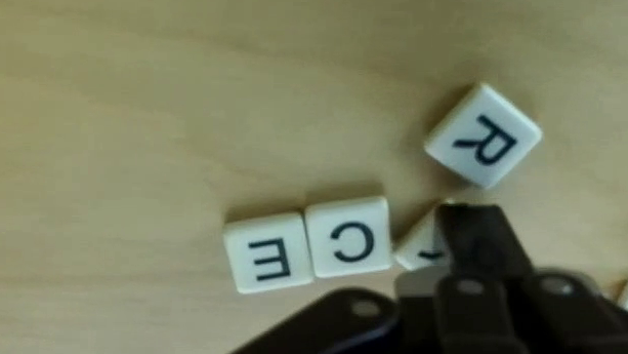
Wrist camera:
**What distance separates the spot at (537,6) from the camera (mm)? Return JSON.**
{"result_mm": 149}

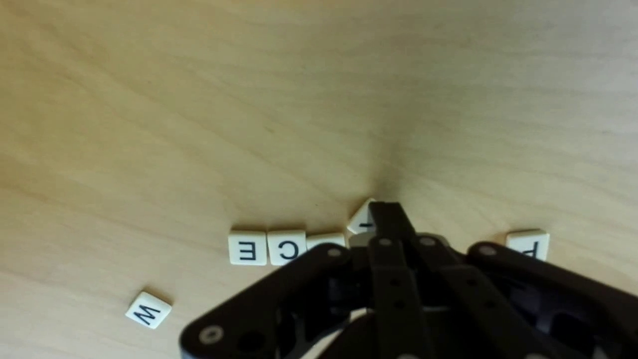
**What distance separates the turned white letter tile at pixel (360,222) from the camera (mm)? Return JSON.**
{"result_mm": 177}

